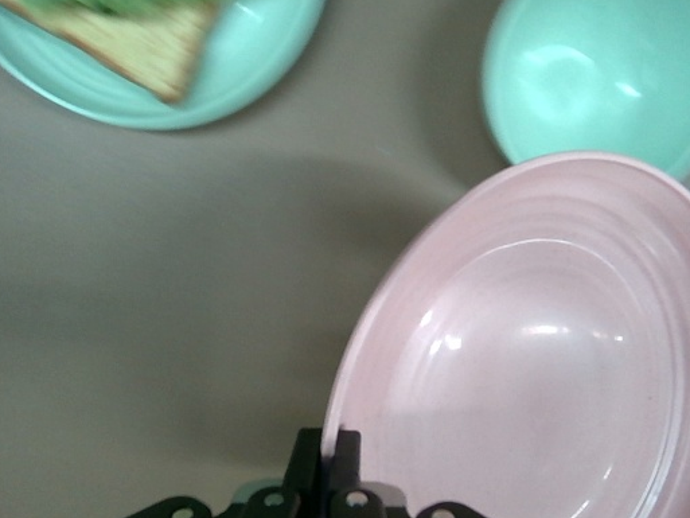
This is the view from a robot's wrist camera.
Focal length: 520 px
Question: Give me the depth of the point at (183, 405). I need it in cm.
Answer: approx. 34.0 centimetres

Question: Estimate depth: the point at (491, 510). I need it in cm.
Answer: approx. 19.9 centimetres

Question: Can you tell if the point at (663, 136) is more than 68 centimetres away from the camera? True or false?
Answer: false

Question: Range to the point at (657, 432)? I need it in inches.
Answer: approx. 8.5 inches

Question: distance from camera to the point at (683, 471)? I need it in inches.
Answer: approx. 8.4 inches

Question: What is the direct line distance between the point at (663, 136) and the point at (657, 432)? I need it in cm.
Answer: approx. 18.2 centimetres

